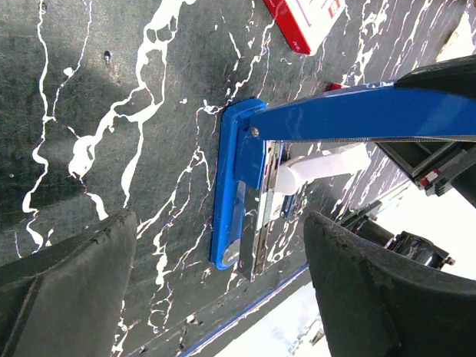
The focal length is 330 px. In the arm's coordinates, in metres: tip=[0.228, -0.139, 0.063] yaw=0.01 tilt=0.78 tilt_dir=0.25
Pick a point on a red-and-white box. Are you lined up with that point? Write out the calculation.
Red-and-white box: at (305, 9)
Where the gripper would land if it went straight down: (152, 163)
Error right in the image ≈ 0.099 m
Error up in the image ≈ 0.062 m
Image right, in the arm's axes = (cos(yaw), sin(yaw)) = (cos(0.01), sin(0.01)) = (1.000, 0.010)
Image up, in the arm's axes = (-sin(yaw), cos(yaw)) = (-0.010, 1.000)
Move = error right × image right + error up × image up = 0.099 × (1.000, 0.010) + 0.062 × (-0.010, 1.000) = (0.098, 0.063) m
Target = tip + move = (0.228, -0.139) + (0.098, 0.063) = (0.326, -0.076) m
Length of the move = √(0.098² + 0.063²) = 0.117 m
Lined up (within 0.02 m)? 0.117 ≥ 0.02, so no
